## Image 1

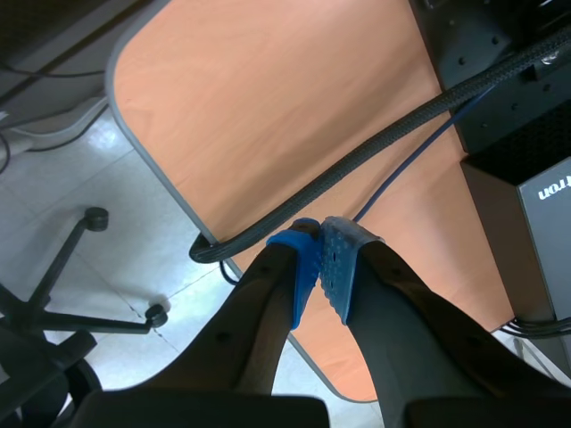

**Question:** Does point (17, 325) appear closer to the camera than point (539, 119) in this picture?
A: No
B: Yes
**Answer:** A

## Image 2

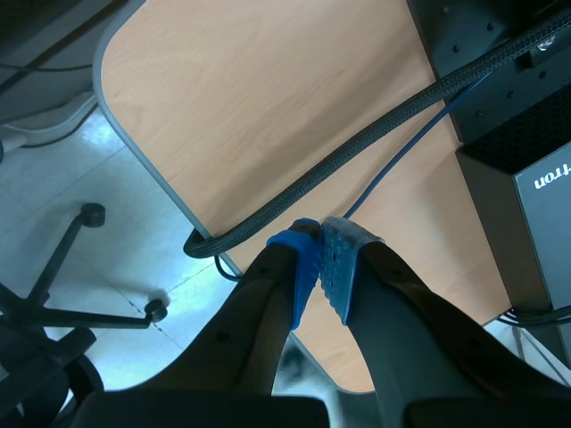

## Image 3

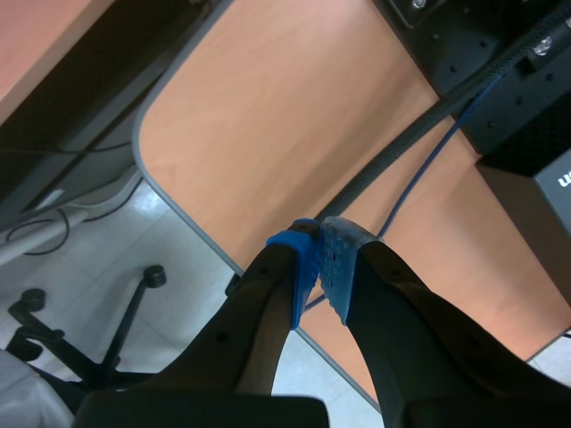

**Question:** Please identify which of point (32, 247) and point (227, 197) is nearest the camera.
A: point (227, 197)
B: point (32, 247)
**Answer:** A

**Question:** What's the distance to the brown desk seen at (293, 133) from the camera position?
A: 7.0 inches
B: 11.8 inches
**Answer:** B

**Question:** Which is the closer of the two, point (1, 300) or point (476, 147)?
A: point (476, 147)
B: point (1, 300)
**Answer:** A

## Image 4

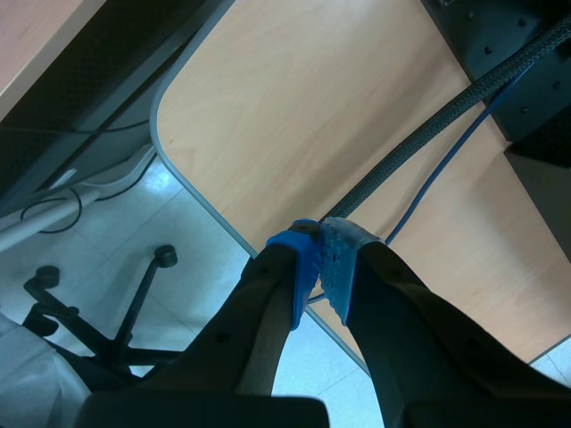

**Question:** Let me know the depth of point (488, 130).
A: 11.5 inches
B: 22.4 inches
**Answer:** A

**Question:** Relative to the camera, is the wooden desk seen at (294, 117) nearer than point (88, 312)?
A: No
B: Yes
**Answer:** B

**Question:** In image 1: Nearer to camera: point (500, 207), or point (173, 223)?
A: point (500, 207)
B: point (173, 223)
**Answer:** A

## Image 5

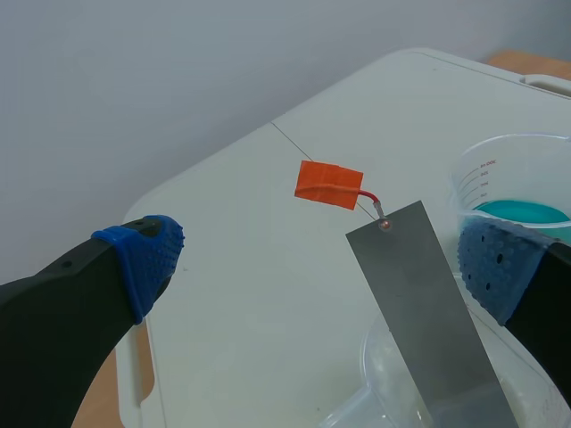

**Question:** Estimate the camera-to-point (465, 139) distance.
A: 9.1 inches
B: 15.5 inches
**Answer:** B

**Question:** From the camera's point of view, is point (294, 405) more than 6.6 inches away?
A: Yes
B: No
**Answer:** A

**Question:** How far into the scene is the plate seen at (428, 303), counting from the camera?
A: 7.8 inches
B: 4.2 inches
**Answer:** A

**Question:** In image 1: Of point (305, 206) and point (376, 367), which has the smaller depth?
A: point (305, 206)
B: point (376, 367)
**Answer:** B

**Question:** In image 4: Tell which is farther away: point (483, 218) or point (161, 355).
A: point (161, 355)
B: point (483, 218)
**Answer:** A

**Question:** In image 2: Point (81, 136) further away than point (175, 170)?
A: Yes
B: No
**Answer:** A

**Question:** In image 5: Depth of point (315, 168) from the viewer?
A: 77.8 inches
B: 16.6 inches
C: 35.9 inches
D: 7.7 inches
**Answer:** D

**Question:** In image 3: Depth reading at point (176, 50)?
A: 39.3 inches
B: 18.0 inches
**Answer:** B

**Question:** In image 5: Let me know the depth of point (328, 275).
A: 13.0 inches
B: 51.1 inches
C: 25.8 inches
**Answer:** A

